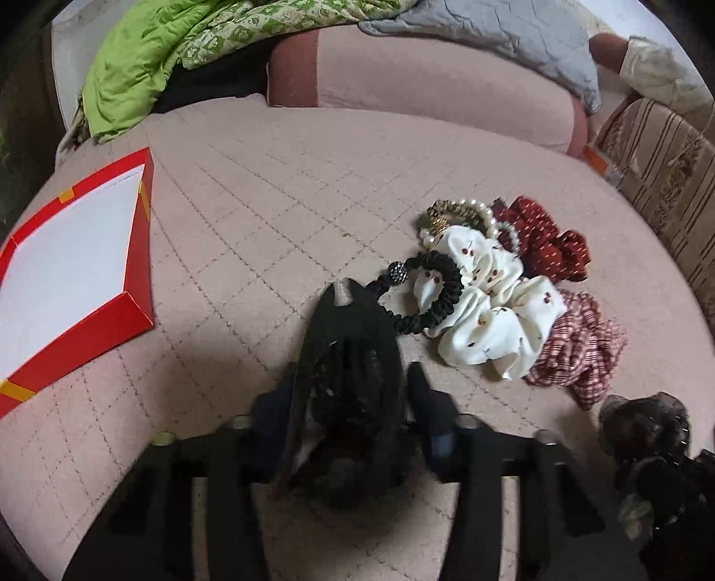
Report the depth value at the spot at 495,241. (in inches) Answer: 6.2 in
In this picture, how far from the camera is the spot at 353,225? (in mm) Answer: 189 mm
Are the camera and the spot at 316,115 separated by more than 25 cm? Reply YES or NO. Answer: YES
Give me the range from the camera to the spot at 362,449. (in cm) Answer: 9.3 cm
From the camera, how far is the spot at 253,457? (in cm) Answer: 6.8 cm
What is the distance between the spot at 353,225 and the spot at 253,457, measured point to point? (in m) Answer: 0.160 m
